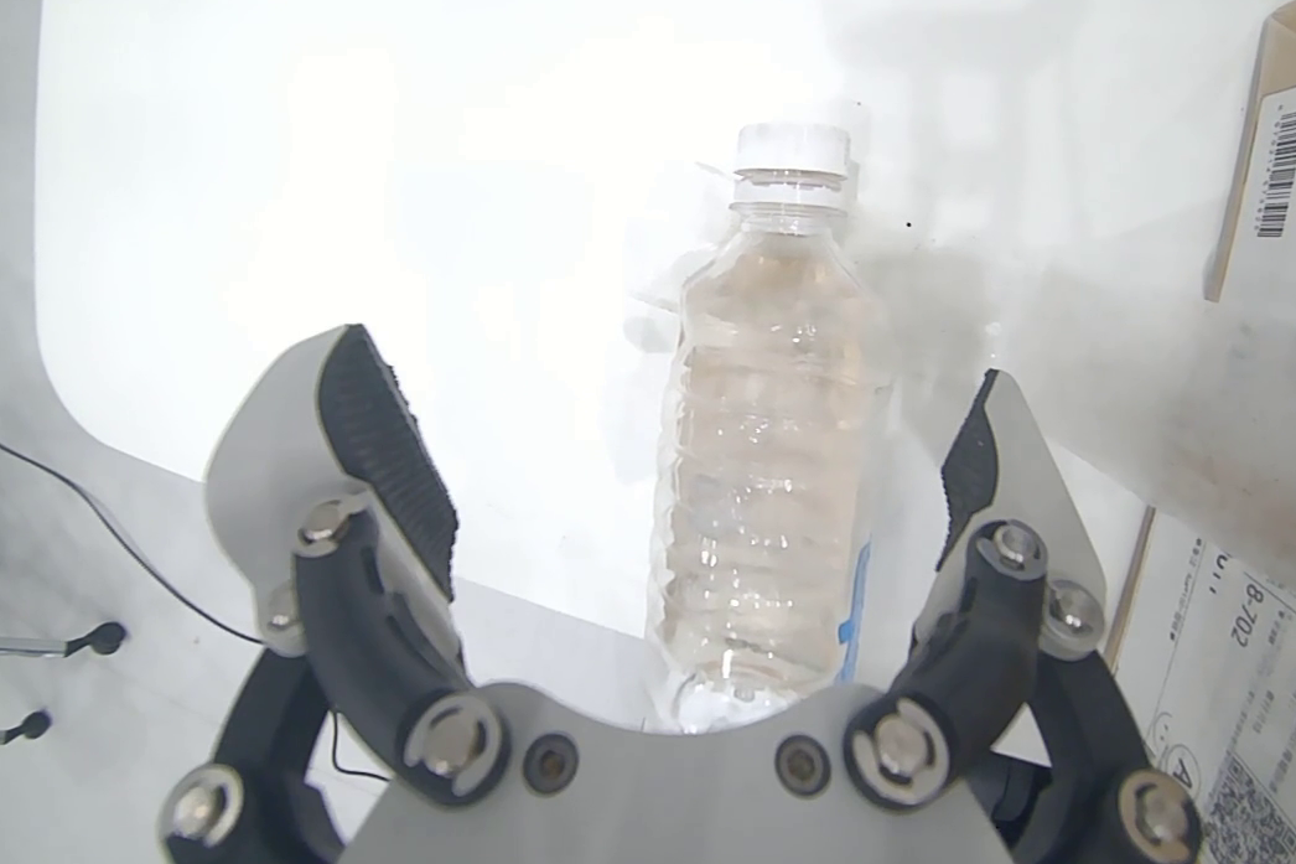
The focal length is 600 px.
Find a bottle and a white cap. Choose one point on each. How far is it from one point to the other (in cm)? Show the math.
Bottle: at (778, 379), depth ~ 15.2 cm
White cap: at (794, 148), depth ~ 14.9 cm
Offset across the image ~ 5.9 cm
Depth offset = 15.2 - 14.9 = 0.3 cm
Distance = sqrt(offset across the image**2 + depth offset**2) = sqrt(5.9**2 + 0.3**2) = 5.9 cm
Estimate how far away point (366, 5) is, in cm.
20.1
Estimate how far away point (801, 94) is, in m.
0.184
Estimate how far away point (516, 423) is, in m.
0.224
